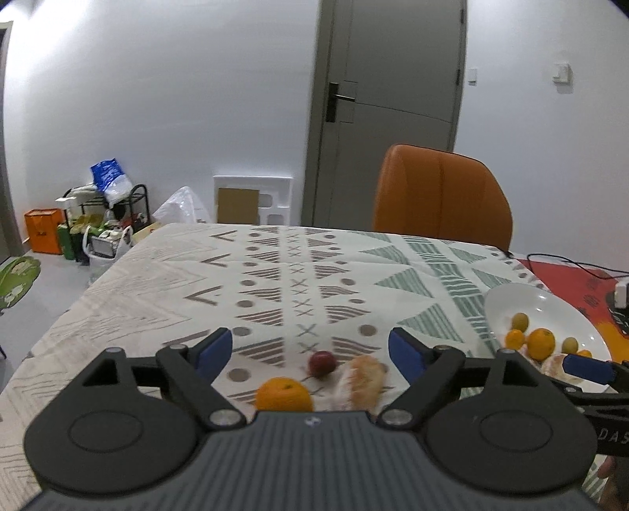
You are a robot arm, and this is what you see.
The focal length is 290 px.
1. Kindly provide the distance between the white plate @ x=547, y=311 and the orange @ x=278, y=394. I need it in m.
0.375m.
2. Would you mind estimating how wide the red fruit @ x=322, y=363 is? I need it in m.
0.024m.
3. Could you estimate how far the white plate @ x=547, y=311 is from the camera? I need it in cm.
30.9cm.
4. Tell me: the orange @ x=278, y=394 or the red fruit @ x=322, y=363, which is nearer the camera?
The orange.
